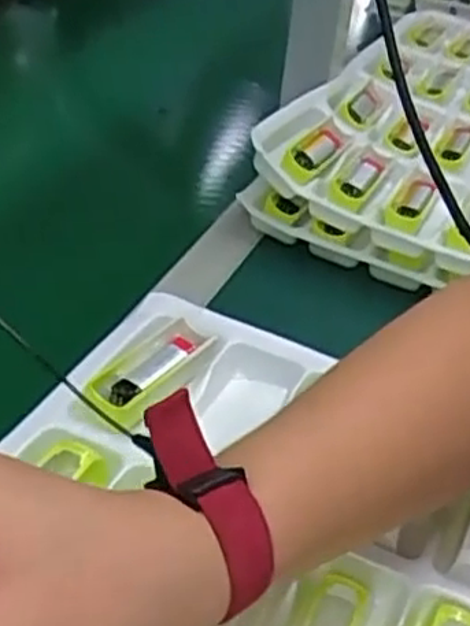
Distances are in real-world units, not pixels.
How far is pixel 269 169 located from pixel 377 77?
0.229m

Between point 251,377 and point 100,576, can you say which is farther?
point 251,377

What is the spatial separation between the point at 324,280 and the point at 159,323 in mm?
180

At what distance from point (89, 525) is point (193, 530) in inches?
1.53

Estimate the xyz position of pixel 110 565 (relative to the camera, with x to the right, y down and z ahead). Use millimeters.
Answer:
(-34, 69, 233)

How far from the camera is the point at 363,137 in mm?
712

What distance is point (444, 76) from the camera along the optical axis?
33.94 inches

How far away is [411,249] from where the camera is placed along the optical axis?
2.033 ft

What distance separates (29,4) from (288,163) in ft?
2.305

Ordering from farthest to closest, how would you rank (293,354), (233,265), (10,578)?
(233,265)
(293,354)
(10,578)

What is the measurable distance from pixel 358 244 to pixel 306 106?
138mm

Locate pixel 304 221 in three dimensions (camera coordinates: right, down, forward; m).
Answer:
(0.054, -0.070, 0.665)

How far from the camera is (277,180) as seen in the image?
0.646 meters

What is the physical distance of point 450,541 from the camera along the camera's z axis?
39.7 cm

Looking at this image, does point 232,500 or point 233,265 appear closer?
point 232,500

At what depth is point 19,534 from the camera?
0.743ft

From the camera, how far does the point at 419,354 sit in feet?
1.172

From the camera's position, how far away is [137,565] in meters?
0.238

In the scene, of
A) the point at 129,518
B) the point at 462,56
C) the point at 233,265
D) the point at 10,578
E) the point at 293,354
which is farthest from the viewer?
the point at 462,56

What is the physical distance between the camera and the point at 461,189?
67.6 cm

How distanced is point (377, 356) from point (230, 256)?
0.999 feet

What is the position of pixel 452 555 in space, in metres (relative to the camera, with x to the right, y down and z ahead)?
(0.104, 0.115, 0.394)

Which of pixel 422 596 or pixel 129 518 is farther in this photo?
pixel 422 596
